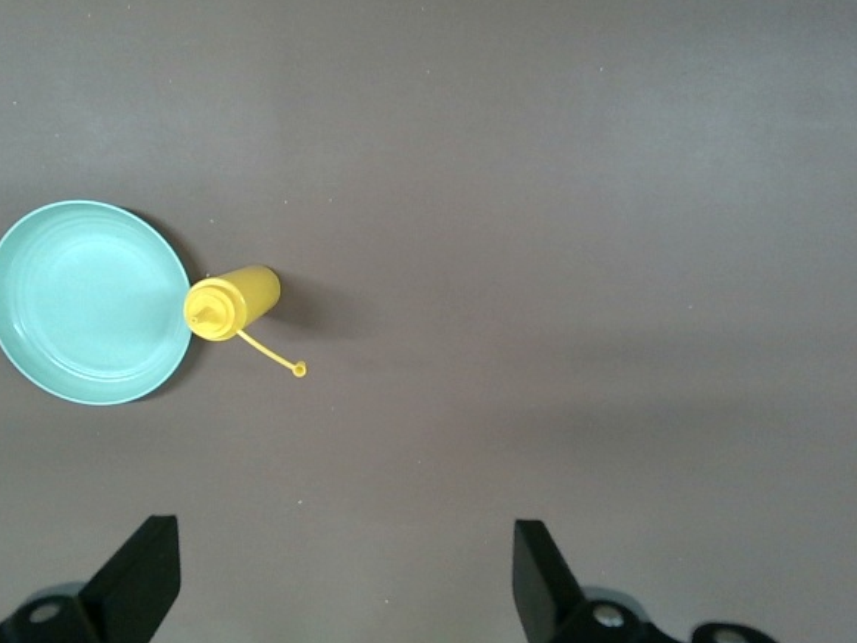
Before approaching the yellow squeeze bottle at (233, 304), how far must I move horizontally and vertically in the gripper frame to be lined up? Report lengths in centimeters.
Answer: left 9.8 centimeters, up 4.5 centimeters
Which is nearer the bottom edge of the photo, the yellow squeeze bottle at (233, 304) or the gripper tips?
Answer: the gripper tips
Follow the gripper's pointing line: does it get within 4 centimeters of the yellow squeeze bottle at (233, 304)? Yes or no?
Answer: no
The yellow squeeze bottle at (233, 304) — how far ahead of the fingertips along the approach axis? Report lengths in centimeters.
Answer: 25.6 centimeters
